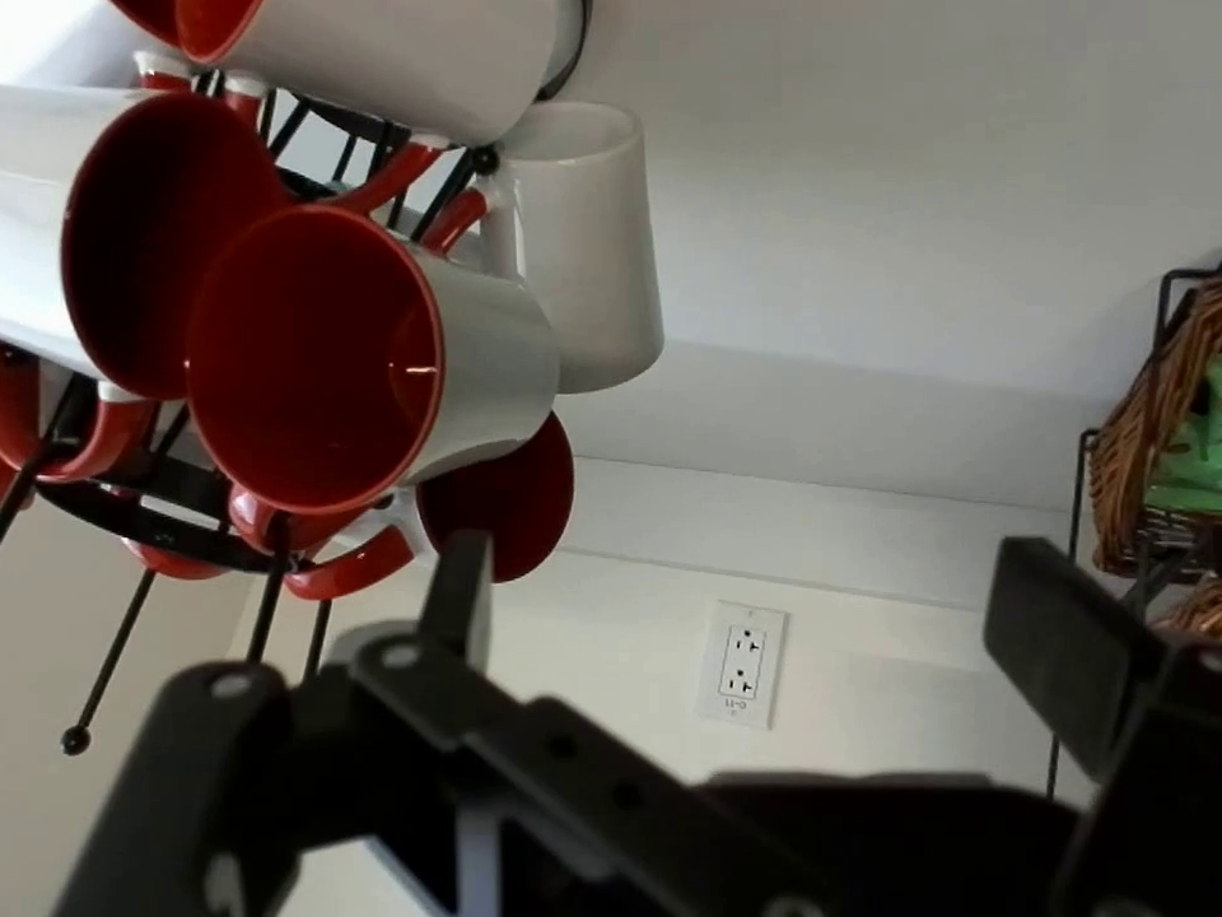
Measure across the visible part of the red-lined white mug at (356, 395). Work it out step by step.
Physical size ≈ 8.3 cm
Endpoints: (305, 515), (418, 251)
Apparent size = √((418 − 305)² + (515 − 251)²) = 287 px
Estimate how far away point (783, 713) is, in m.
0.852
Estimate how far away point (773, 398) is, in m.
0.791
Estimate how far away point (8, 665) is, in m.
0.768
